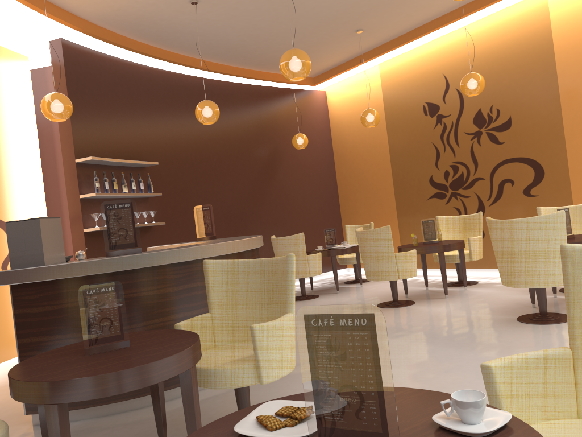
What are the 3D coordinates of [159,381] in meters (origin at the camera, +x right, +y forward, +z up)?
(-0.56, 2.15, -0.70)

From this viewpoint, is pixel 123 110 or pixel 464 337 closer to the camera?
pixel 464 337

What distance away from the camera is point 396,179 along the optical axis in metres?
9.17

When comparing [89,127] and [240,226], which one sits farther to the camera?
[240,226]

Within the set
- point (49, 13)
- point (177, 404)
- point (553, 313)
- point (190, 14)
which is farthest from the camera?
point (190, 14)

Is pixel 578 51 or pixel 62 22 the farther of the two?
pixel 578 51

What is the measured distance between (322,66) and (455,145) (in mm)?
2942

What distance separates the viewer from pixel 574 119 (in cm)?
664

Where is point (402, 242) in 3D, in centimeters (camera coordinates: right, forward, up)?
(203, 921, -44)

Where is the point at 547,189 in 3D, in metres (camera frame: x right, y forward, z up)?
(3.56, 7.00, 0.41)

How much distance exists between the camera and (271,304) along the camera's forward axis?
10.6 ft

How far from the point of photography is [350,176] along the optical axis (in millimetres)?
10137

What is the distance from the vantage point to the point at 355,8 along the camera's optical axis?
22.8ft

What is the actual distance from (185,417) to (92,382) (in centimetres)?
51

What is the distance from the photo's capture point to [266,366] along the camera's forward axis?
8.87 feet

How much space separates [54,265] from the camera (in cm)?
343

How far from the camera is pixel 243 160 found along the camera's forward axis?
9.03 m

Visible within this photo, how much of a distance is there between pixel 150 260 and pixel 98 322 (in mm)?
1174

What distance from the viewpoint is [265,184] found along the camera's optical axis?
30.6 ft

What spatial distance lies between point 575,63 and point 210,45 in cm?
510

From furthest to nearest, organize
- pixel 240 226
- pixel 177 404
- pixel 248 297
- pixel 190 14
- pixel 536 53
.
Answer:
pixel 240 226
pixel 536 53
pixel 190 14
pixel 177 404
pixel 248 297

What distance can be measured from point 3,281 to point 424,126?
6944mm

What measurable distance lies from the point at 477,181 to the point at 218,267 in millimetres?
5730
